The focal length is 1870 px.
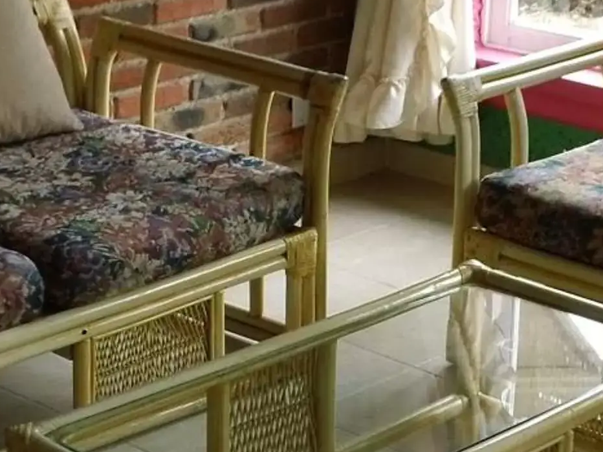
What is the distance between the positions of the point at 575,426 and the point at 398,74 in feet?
7.13

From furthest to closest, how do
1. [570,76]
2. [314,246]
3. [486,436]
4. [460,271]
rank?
1. [570,76]
2. [314,246]
3. [460,271]
4. [486,436]

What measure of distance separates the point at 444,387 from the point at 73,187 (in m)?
0.92

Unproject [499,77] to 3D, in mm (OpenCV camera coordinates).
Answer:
(393, -295, 3704)

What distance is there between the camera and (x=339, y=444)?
110 inches

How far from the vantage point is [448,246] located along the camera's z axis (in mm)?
4489

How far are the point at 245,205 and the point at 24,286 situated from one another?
521mm

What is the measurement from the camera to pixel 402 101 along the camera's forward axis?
15.2ft

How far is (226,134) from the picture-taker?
15.2 feet

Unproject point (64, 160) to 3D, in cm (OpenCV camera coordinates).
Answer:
(-45, -12, 362)

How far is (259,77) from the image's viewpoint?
3649 millimetres

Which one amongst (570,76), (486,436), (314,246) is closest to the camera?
(486,436)

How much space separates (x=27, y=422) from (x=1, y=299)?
0.22m

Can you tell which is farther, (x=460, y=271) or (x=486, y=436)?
(x=460, y=271)

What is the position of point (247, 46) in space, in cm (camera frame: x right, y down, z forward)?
(-13, -44, 461)

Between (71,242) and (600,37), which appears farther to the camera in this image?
(600,37)

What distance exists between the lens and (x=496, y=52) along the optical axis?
495 cm

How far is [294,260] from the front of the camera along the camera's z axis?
11.8ft

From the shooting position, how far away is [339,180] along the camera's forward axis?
5001mm

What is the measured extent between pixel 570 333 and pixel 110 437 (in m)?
0.79

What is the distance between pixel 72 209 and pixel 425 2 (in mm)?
1512

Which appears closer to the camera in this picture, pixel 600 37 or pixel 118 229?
pixel 118 229

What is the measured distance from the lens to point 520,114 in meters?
3.85
